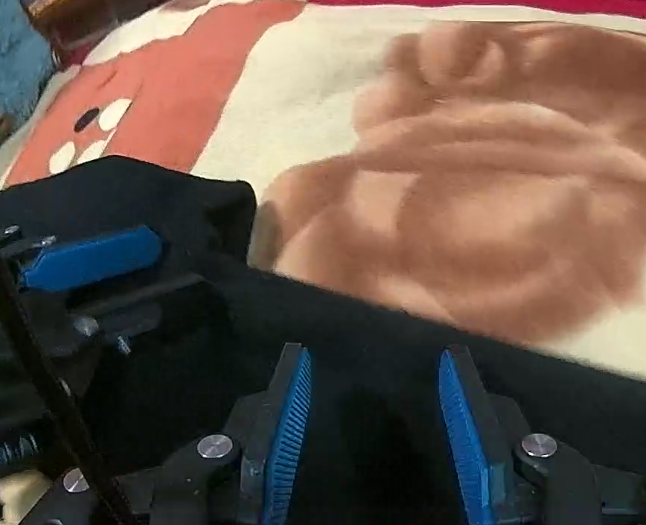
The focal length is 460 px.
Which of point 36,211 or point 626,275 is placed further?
point 36,211

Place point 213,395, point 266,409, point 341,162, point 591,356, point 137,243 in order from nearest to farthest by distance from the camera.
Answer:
point 266,409 → point 591,356 → point 213,395 → point 137,243 → point 341,162

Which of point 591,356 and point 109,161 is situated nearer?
point 591,356

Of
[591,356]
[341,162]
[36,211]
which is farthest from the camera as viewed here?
[36,211]

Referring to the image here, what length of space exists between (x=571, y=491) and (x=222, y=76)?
265mm

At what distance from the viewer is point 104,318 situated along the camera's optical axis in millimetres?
133

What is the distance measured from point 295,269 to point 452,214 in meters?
0.067

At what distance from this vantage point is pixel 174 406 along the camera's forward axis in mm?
155

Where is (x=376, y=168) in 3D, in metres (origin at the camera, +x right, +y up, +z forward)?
(0.023, 0.040, 0.193)

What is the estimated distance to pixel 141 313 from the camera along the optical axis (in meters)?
0.140

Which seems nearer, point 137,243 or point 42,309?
point 42,309

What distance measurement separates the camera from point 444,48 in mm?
196

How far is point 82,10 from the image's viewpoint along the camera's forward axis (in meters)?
0.990

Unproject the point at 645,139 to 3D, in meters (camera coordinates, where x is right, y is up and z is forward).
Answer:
(0.130, 0.049, 0.147)

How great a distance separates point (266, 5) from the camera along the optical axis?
27.7cm

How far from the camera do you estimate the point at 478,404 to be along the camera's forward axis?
90 millimetres

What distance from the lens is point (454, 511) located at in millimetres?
113

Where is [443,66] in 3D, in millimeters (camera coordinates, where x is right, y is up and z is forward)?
(56, 92, 195)

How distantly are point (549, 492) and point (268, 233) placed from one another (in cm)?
16.3

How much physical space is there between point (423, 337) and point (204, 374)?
0.257ft

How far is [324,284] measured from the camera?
0.177 meters

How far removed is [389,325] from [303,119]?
12.6 centimetres

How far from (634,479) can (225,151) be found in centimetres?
22.9
